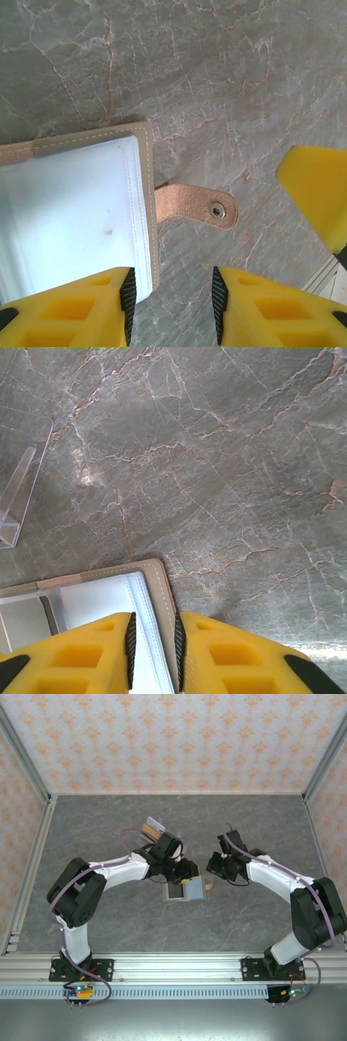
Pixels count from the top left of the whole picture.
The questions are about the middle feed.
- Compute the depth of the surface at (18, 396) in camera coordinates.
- about 7.3 in
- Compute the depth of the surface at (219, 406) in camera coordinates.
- about 5.4 in
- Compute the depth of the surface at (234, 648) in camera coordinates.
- about 2.8 in
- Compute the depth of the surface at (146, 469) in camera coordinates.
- about 6.2 in
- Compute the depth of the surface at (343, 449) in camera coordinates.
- about 4.8 in
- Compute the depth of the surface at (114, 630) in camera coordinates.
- about 3.0 in
